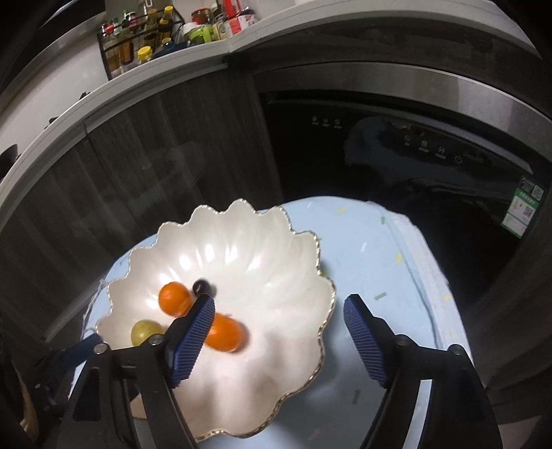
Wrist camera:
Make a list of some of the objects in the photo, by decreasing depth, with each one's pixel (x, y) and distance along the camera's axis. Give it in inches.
white scalloped bowl: [266, 275]; 10.1 in
dark round fruit: [201, 286]; 10.0 in
orange fruit: [175, 299]; 8.8 in
green round fruit: [143, 329]; 7.3 in
orange fruit: [225, 334]; 6.9 in

